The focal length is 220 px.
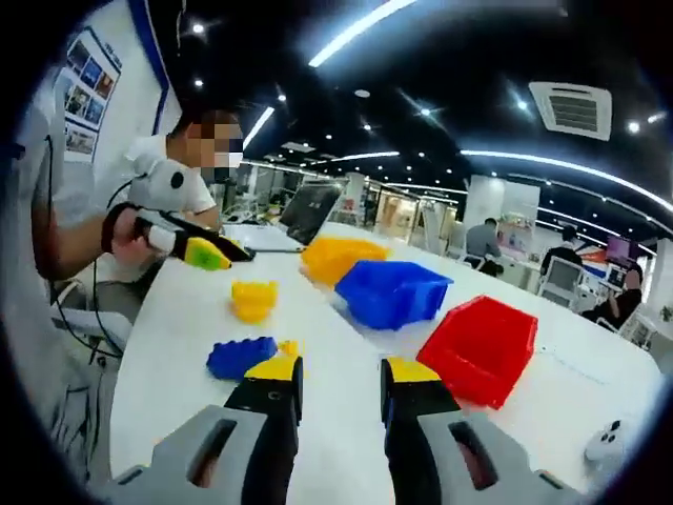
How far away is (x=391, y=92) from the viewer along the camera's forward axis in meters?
2.505

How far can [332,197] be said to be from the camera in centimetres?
70.5

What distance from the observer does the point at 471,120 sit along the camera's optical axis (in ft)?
8.204

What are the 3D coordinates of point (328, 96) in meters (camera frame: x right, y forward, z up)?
(-0.207, 2.943, 2.579)

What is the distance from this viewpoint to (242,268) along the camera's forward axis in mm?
439

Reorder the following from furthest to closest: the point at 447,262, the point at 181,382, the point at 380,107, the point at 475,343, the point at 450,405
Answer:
the point at 380,107 > the point at 447,262 > the point at 475,343 > the point at 181,382 > the point at 450,405

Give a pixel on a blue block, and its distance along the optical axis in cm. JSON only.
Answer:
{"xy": [239, 359], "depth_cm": 15.9}

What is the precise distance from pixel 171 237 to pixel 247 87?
399.7 centimetres

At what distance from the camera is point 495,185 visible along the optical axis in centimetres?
409.6

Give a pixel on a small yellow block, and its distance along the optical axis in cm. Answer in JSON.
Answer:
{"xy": [286, 348], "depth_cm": 19.4}

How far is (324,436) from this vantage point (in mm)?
129

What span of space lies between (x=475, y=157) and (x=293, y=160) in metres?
4.341

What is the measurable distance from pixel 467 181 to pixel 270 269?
5.703 metres

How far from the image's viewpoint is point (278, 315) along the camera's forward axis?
301mm

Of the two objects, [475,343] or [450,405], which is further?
[475,343]

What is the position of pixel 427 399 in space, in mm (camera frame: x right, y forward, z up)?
(31, 63, -52)

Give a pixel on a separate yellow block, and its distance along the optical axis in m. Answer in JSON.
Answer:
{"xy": [255, 299], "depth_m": 0.268}

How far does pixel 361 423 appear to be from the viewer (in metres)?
0.147

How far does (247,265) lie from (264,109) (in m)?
4.363

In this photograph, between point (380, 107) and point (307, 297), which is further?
point (380, 107)
